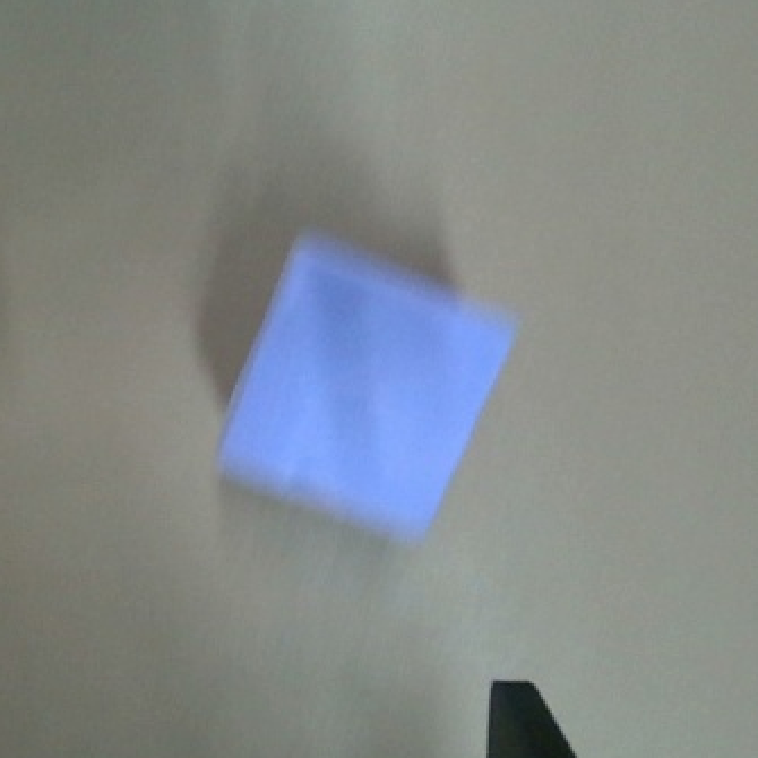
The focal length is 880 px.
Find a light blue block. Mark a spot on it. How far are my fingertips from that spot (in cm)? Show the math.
Where the fingertips would meet: pixel (232, 725), depth ≈ 16.4 cm
Light blue block: pixel (374, 367), depth ≈ 22.1 cm
Ahead = object depth - fingertip depth = 22.1 - 16.4 = 5.7 cm
Right of the fingertips ≈ 3.2 cm
Down from the fingertips ≈ -6.9 cm
Total distance = √(ahead² + right² + down²) = √(5.7² + 3.2² + (-6.9)²) = 9.5 cm
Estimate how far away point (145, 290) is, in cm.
27.3
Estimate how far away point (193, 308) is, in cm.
27.4
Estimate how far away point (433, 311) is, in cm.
21.9
